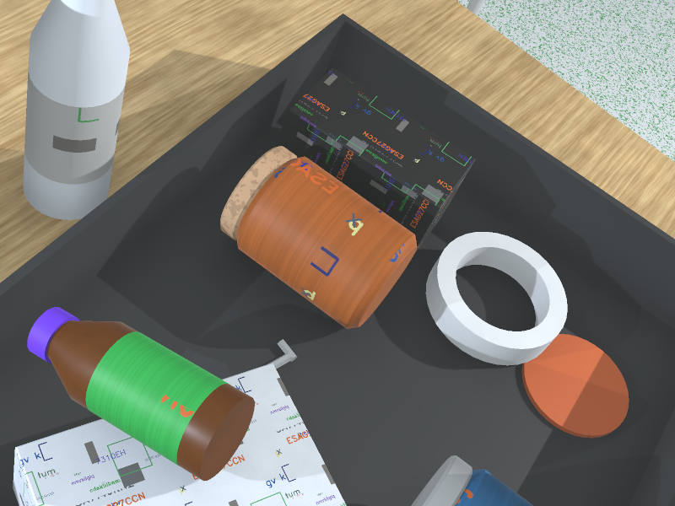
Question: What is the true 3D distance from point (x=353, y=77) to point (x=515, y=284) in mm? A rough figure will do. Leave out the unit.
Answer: 221

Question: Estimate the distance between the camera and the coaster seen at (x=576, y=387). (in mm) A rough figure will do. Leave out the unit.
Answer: 714

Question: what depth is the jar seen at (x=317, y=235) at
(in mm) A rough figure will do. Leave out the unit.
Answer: 640

